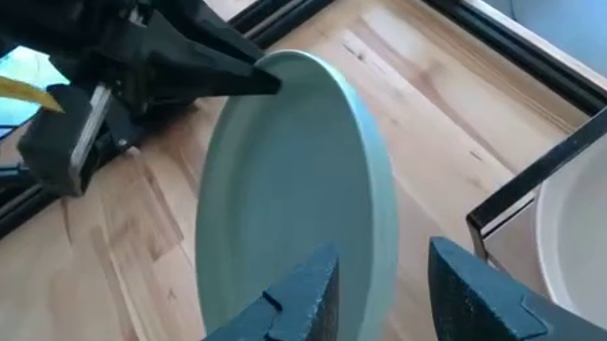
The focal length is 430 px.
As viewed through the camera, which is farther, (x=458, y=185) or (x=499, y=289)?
(x=458, y=185)

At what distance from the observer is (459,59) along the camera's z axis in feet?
1.597

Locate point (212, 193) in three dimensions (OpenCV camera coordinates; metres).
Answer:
(-0.061, 0.016, 0.301)

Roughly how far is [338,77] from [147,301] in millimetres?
380

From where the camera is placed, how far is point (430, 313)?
366 mm

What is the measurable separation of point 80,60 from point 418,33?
41.1cm

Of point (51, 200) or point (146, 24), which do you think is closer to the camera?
point (146, 24)

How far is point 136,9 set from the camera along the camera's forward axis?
23.2 centimetres

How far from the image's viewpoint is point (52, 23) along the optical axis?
0.211 metres

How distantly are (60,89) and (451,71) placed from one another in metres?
0.405

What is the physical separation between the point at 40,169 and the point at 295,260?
123 mm

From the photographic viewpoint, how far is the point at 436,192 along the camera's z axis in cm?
41.8

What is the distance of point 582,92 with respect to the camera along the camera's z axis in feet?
1.311

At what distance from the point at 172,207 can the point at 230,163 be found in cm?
25.8

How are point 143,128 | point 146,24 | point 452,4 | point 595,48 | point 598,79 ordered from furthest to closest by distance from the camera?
point 595,48 > point 143,128 > point 452,4 > point 598,79 > point 146,24

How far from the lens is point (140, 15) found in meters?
0.234

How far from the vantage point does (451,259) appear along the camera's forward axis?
8.7 centimetres

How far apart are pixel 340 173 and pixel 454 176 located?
0.253 m

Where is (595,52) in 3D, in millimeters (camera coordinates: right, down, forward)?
(972, -394, 1359)

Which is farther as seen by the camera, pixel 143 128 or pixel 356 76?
pixel 143 128

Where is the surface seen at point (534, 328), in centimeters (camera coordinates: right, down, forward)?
(3.3, 2.3, 5.9)

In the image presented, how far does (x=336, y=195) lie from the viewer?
20.5 centimetres

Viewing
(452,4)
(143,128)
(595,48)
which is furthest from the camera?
(595,48)
